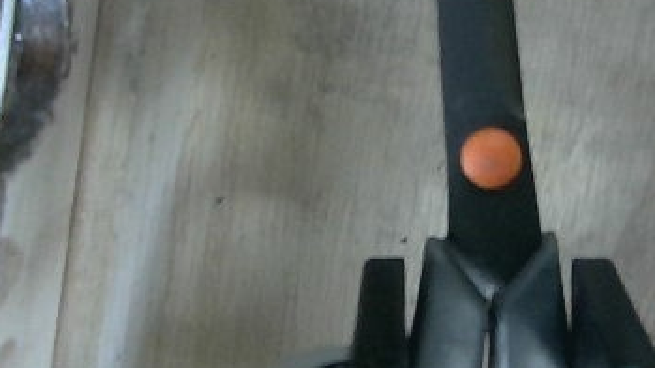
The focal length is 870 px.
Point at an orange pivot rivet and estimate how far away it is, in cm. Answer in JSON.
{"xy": [492, 154], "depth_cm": 14.2}
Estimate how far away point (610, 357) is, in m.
0.125
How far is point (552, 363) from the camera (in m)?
0.141
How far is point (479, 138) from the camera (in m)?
0.142
